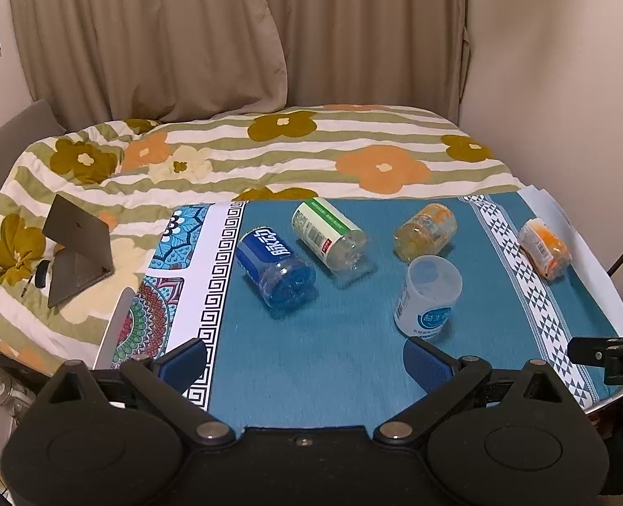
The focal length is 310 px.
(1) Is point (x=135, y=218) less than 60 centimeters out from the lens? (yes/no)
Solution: no
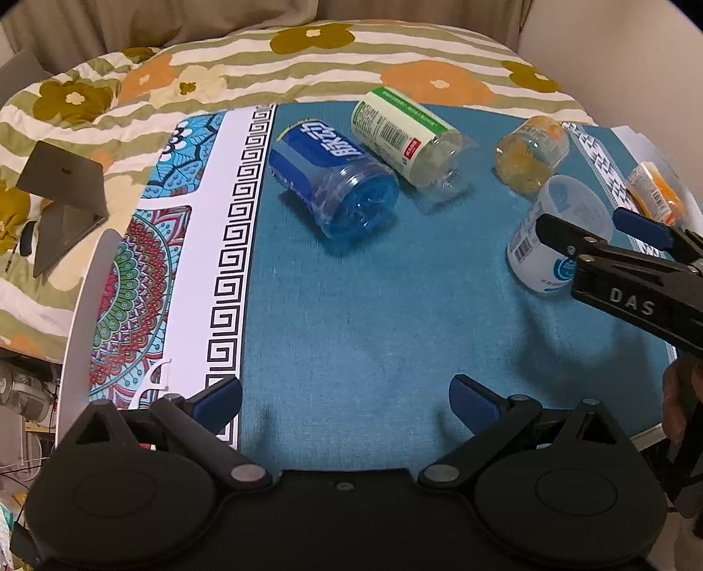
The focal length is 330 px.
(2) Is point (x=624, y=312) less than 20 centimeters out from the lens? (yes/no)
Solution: yes
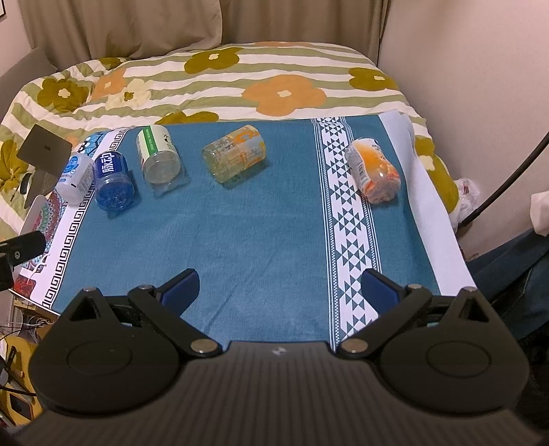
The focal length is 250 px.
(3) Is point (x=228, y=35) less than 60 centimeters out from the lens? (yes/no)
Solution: no
